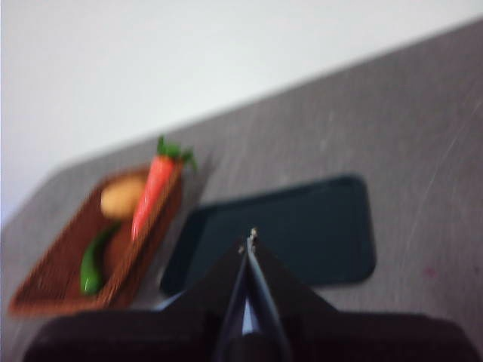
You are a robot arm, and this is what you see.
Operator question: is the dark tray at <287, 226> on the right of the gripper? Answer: yes
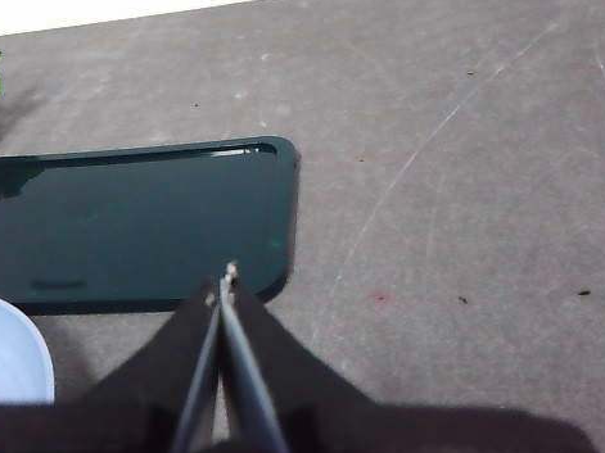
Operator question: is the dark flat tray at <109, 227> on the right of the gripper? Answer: no
